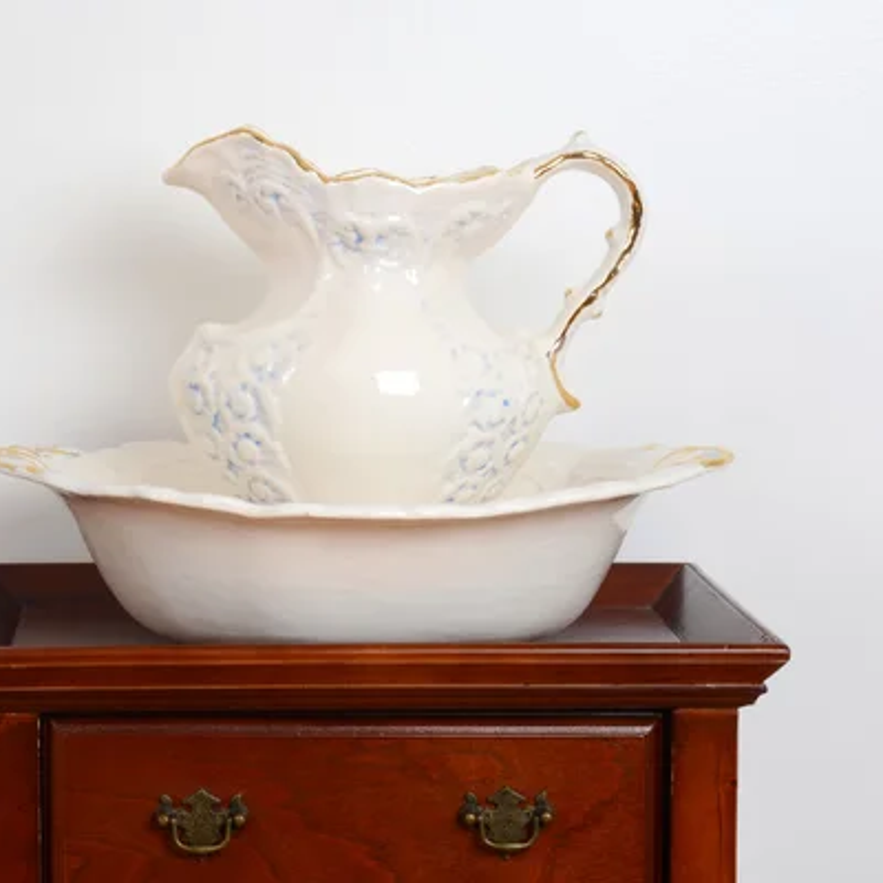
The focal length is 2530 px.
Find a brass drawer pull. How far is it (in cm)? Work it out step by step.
Position in the image: (201, 822)
Edges: (157, 822), (246, 822)
Apparent size = 246 - 157 = 89 px
True size ≈ 4.8 cm
Depth = focal length * true size / apparent size = 2530 * 4.8 / 89 = 136.4 cm
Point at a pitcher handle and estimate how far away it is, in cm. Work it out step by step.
Position in the image: (614, 250)
Edges: (570, 409), (605, 155)
Apparent size = sqrt((605 - 570)^2 + (409 - 155)^2) = 256 px
True size ≈ 14.9 cm
Depth = focal length * true size / apparent size = 2530 * 14.9 / 256 = 147.3 cm
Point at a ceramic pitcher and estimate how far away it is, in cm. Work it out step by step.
Position in the image: (376, 327)
Edges: (173, 389), (636, 243)
Apparent size = sqrt((636 - 173)^2 + (389 - 243)^2) = 485 px
True size ≈ 27.4 cm
Depth = focal length * true size / apparent size = 2530 * 27.4 / 485 = 142.9 cm
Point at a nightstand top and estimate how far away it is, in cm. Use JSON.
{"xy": [149, 669], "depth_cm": 135.0}
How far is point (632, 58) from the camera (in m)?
1.687
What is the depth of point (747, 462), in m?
1.708
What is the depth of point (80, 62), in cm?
168.0
